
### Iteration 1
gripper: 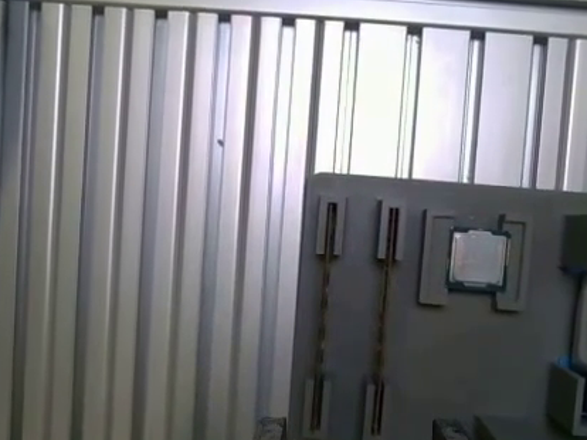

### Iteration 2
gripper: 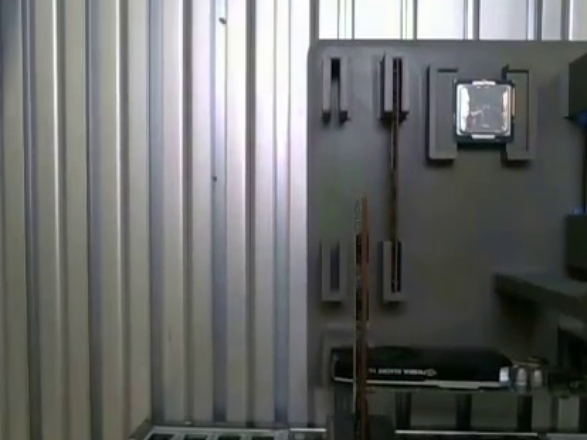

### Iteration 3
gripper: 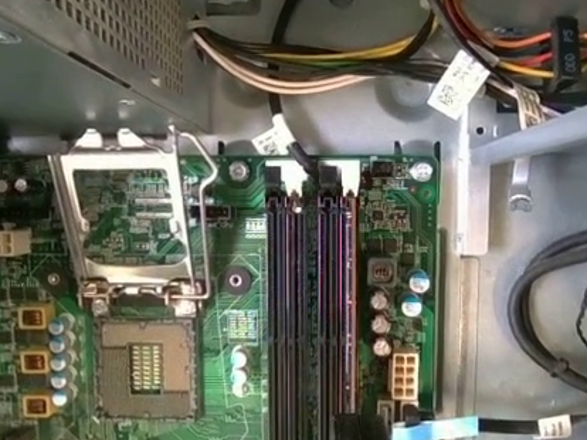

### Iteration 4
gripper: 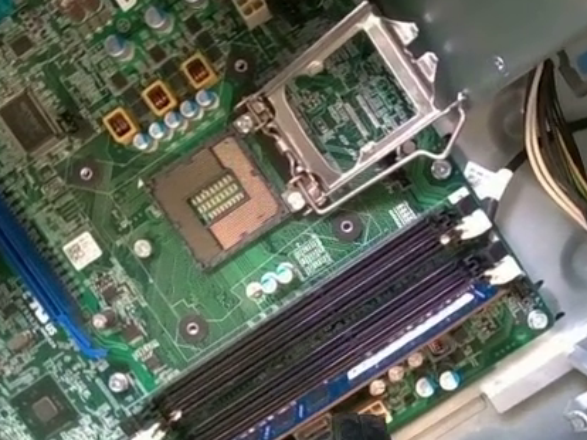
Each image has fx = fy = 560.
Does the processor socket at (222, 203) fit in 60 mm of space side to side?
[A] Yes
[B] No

A

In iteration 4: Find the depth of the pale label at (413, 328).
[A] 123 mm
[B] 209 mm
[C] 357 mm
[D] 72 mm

B

